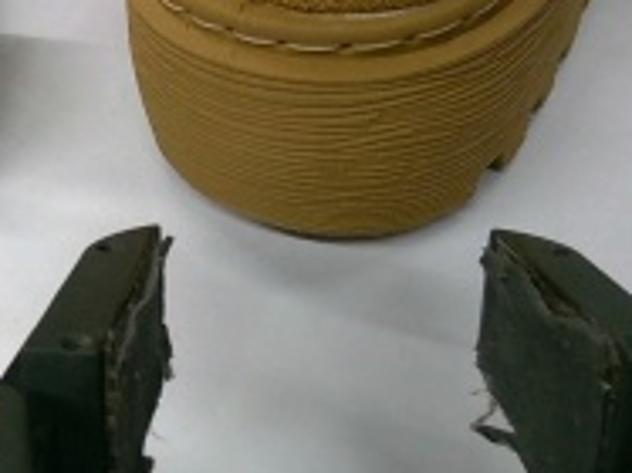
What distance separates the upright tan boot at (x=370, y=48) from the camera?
11.9 cm or so.
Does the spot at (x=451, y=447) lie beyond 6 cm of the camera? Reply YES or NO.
YES.
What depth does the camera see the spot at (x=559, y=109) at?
It's 16.7 cm away.
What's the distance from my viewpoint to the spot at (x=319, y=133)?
12.8 cm.
